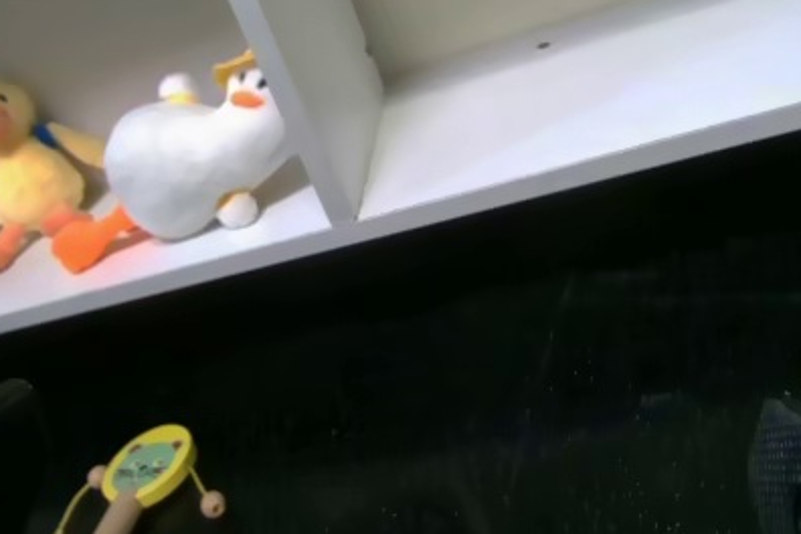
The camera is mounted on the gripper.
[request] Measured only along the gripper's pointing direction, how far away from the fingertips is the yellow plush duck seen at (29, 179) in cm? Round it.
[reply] About 32cm.
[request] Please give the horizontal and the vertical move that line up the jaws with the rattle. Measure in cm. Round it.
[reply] Left 11cm and down 21cm.
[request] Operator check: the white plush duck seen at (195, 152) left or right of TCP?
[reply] Left.
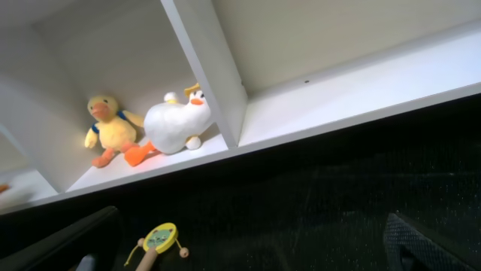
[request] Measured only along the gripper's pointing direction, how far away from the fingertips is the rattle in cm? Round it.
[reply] About 16cm.
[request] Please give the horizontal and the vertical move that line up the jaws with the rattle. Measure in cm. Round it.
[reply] Left 11cm and down 21cm.
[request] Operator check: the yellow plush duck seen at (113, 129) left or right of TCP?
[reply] Left.
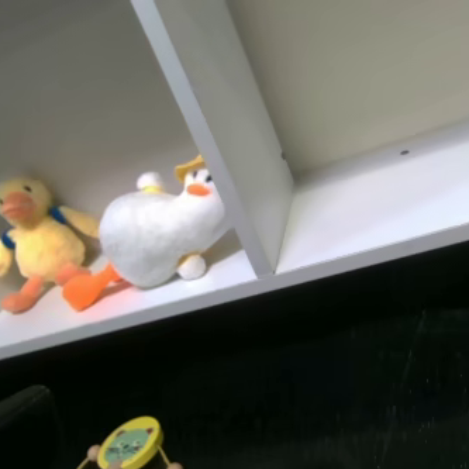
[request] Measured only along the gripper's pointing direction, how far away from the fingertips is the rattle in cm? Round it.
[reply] About 16cm.
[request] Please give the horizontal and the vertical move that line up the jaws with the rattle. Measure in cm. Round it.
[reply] Left 11cm and down 21cm.
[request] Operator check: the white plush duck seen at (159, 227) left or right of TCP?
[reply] Left.
